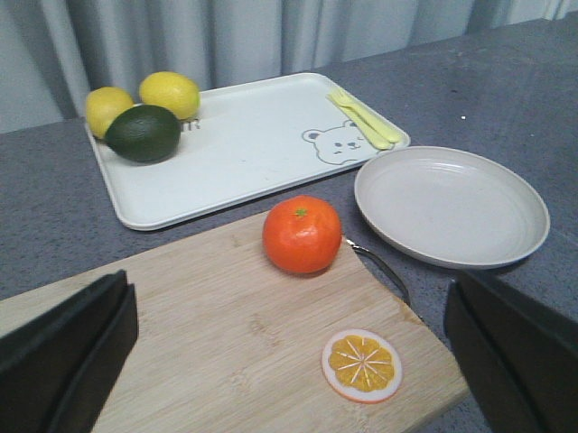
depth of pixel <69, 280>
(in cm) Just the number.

37.3

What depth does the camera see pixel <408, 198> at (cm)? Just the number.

50.6

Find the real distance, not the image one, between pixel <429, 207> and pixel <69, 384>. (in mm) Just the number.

462

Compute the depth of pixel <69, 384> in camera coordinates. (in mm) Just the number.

79

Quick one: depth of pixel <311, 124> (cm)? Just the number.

61.7

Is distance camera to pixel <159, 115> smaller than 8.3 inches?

No

